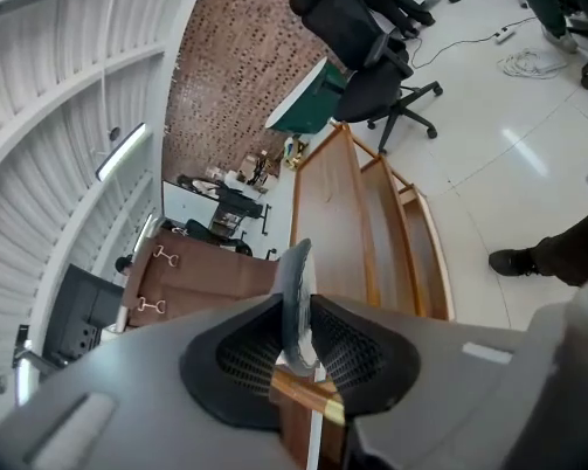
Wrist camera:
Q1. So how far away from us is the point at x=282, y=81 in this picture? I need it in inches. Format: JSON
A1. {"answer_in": 80.9}

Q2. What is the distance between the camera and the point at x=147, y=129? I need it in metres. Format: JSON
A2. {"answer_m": 2.602}

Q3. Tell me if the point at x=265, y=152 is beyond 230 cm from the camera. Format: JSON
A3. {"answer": true}

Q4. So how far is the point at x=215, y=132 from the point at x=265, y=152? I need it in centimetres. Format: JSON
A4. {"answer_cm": 104.3}

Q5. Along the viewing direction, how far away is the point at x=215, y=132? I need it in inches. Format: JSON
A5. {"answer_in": 110.8}

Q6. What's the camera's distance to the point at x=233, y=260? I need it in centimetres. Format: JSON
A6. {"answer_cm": 51.3}

